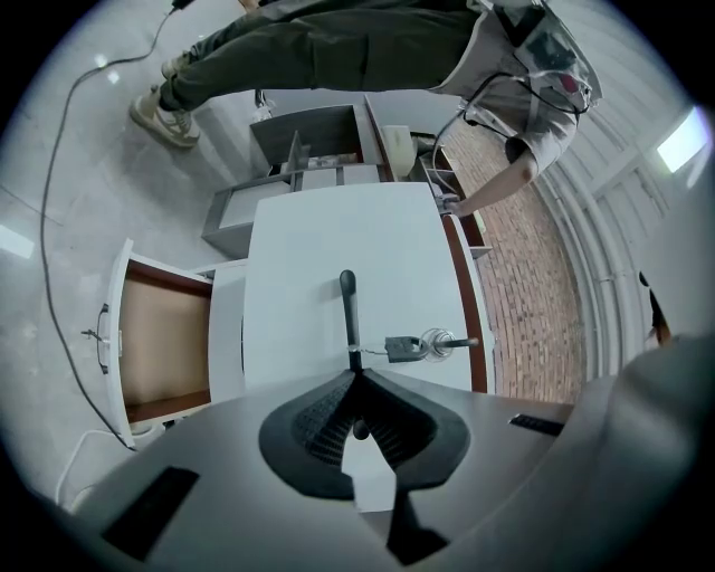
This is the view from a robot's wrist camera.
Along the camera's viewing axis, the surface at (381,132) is 54.0 centimeters out.
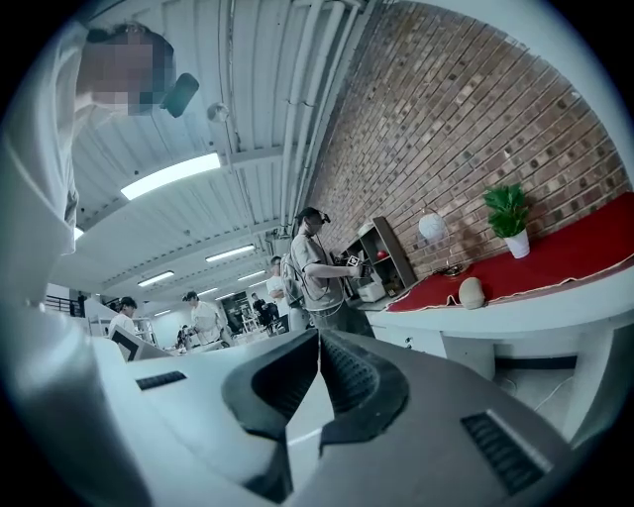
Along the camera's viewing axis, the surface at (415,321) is 46.6 centimeters out.
